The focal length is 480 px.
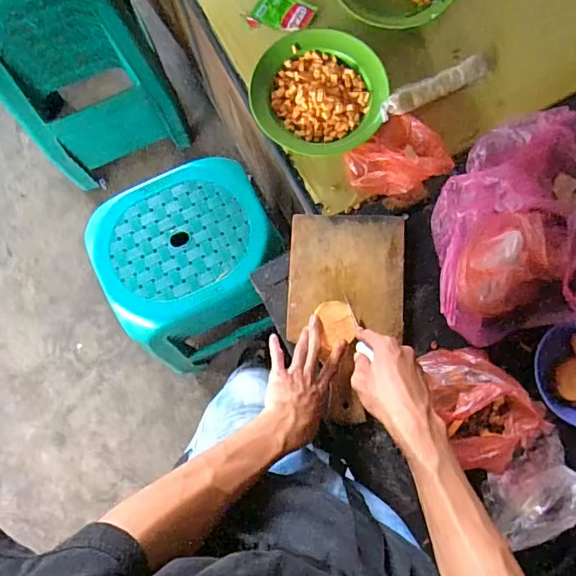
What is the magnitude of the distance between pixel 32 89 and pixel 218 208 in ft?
2.00

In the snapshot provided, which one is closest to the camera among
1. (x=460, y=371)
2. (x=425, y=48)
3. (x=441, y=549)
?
(x=441, y=549)

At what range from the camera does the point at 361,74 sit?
763mm

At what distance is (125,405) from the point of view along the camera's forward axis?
57.00 inches

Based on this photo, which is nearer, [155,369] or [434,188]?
[434,188]

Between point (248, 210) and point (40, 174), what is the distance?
3.399ft

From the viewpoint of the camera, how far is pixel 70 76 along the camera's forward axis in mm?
1117

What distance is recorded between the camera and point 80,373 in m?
1.44

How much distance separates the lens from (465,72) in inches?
30.04

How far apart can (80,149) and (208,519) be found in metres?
1.22

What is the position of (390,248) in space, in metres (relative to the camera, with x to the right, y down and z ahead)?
(0.149, -0.058, 0.701)

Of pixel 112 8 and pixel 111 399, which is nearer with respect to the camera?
pixel 112 8

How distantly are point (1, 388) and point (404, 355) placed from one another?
4.657 ft

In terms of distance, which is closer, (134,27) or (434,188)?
(434,188)

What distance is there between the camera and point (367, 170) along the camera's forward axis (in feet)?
2.42

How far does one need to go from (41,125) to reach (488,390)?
1.17 meters

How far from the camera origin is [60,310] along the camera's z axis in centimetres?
150.0

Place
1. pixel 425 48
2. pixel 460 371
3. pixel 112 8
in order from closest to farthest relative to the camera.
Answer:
pixel 460 371 < pixel 425 48 < pixel 112 8

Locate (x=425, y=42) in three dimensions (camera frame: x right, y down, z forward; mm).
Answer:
(235, -420, 823)

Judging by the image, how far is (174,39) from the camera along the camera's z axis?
146.0 cm

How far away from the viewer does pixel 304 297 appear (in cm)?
70.1

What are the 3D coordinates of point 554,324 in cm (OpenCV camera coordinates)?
(35.5, 4.9, 64.1)

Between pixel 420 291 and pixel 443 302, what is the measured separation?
77mm
